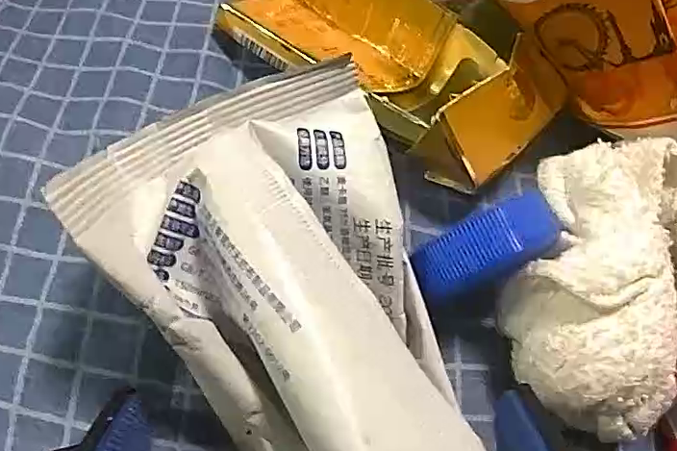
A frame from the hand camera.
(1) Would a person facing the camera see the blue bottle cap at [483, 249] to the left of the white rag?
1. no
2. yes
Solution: 1. no
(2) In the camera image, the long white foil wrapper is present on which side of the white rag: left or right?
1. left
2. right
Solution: 1. left
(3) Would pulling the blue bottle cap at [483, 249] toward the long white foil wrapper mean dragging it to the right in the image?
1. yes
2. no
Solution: 2. no
